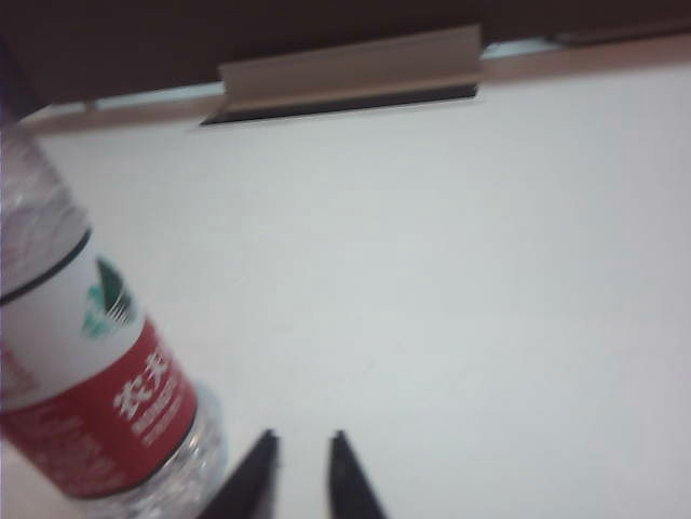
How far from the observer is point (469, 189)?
1.248 ft

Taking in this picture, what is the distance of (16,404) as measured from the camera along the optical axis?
0.151m

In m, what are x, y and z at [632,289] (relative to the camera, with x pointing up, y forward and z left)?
(-0.016, 0.260, -0.147)

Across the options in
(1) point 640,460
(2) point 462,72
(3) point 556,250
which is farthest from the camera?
(2) point 462,72

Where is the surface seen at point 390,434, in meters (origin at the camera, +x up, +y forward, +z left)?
(-0.078, 0.219, -0.017)

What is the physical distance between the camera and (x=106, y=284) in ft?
0.535

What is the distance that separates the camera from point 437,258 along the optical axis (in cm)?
31.7

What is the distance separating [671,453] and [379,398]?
119 mm

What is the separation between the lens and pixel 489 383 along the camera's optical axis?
0.755ft

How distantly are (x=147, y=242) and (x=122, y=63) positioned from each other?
485 millimetres

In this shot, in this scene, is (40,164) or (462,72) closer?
(40,164)

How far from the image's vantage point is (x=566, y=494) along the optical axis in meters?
0.182

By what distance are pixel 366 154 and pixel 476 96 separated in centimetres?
15.6

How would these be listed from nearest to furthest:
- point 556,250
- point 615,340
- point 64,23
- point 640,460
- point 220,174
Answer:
point 640,460, point 615,340, point 556,250, point 220,174, point 64,23

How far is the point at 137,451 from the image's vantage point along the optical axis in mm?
177

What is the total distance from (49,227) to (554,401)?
0.203 metres

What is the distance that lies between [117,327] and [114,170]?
497 mm

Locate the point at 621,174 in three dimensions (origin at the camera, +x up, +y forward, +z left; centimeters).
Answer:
(5.9, 35.2, -19.2)

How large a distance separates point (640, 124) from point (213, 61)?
57.1 centimetres

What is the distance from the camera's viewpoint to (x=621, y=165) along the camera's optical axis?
36.1cm

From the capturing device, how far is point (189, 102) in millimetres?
795

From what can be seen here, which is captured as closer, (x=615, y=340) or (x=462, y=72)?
(x=615, y=340)

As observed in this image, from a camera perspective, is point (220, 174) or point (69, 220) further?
point (220, 174)
